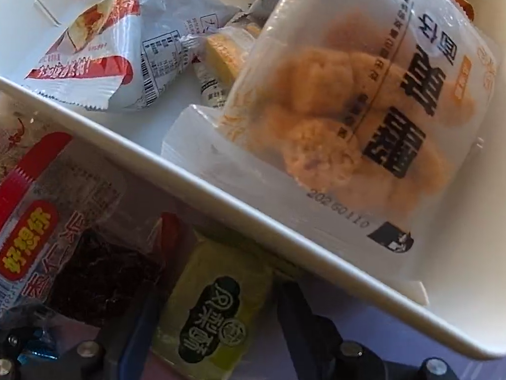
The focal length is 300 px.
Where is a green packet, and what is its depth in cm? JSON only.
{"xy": [204, 332], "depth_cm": 11.2}
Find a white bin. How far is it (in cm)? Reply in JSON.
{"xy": [468, 314], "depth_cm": 5.9}
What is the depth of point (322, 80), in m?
0.07
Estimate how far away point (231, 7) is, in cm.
13.9
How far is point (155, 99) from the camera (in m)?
0.15
